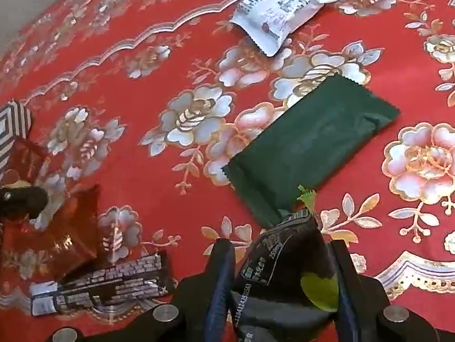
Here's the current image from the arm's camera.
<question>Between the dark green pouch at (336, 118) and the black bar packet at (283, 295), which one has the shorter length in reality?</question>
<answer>The black bar packet</answer>
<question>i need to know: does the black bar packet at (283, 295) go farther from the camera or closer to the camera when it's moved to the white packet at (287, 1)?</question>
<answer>Farther</answer>
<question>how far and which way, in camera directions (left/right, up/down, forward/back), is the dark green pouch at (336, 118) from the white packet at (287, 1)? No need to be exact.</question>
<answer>Right by 25 millimetres / down by 95 millimetres / back by 45 millimetres</answer>
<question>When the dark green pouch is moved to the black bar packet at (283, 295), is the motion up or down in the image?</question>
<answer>Down</answer>
